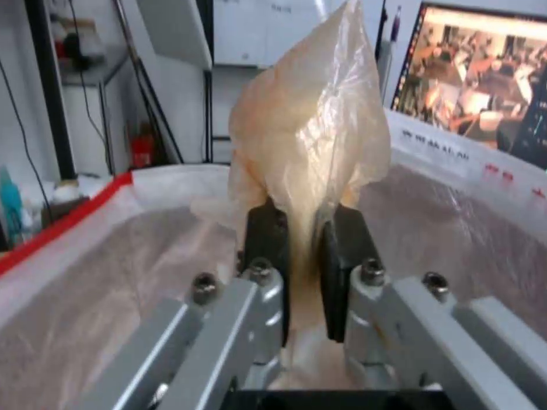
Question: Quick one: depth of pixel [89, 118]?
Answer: about 1.537 m

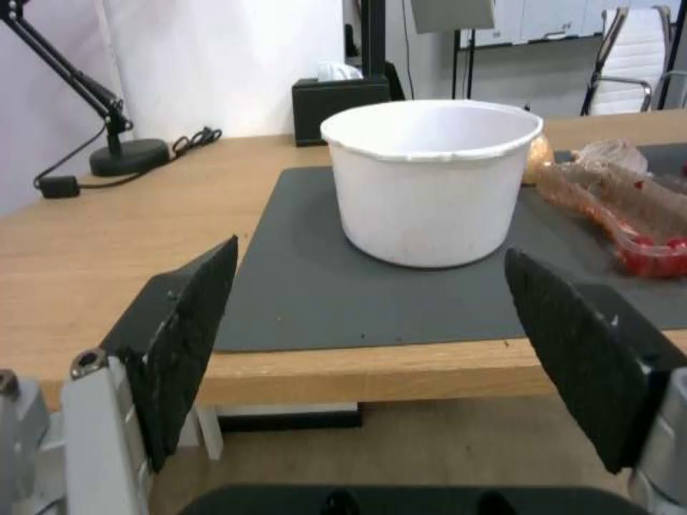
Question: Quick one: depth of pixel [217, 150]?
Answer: about 0.766 m

